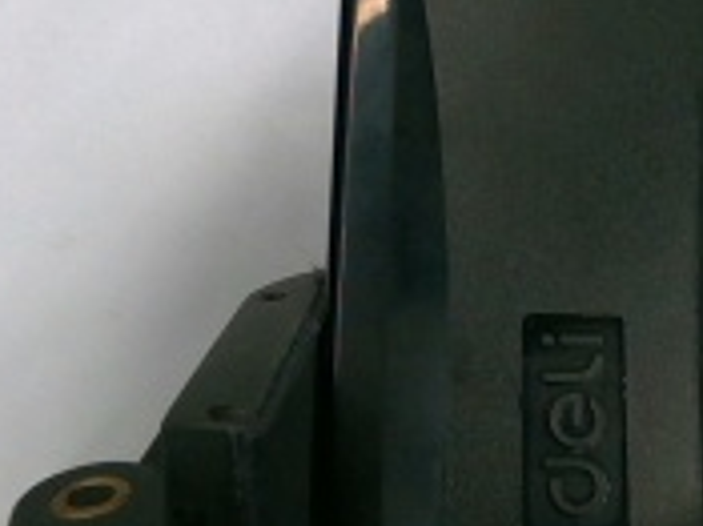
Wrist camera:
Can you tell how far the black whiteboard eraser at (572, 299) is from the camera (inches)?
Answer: Maybe 3.0 in.
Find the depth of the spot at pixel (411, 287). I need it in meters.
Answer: About 0.079 m from the camera.
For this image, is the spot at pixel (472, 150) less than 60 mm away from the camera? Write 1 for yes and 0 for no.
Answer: 0
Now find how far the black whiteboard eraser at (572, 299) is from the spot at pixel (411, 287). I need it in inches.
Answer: Around 0.6 in, point to point.
